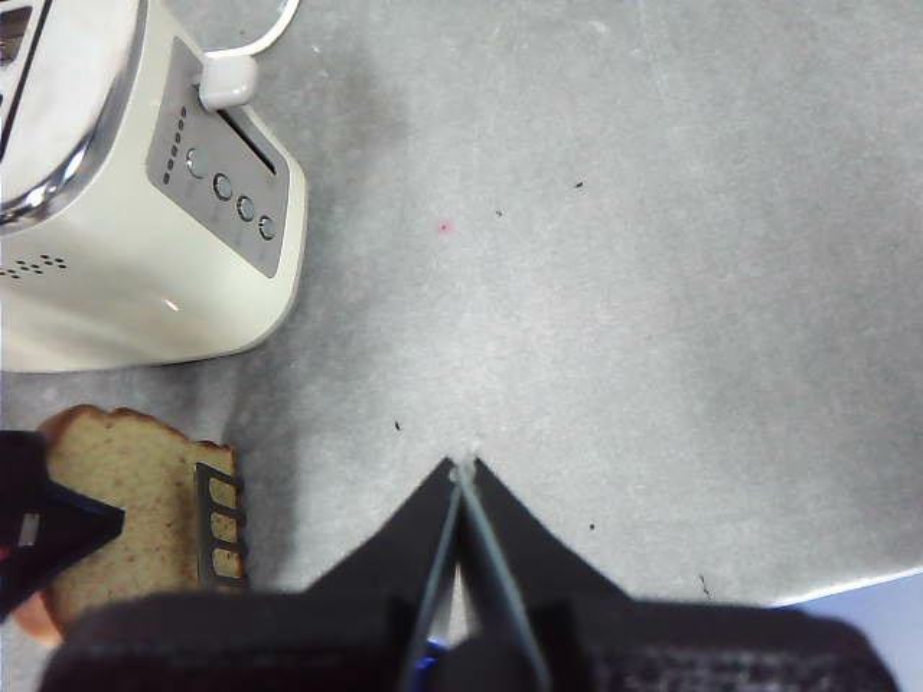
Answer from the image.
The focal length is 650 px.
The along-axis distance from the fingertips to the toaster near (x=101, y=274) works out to 17.7 centimetres.
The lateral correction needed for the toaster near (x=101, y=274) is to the left.
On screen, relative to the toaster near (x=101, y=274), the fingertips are lower.
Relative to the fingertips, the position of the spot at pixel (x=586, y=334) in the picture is higher.
